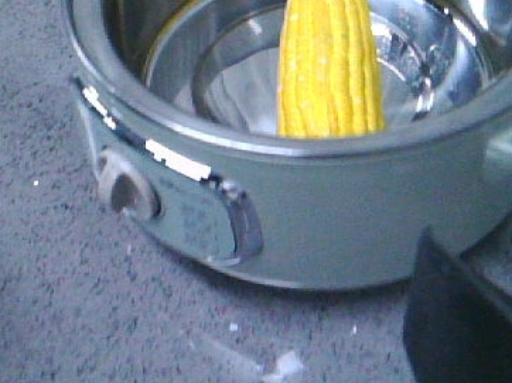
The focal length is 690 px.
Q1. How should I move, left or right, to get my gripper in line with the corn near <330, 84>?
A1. Right.

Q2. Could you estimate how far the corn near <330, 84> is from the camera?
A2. Approx. 32.9 centimeters.

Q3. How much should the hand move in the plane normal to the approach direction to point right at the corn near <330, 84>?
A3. 6.8 centimeters right; 2.8 centimeters down.

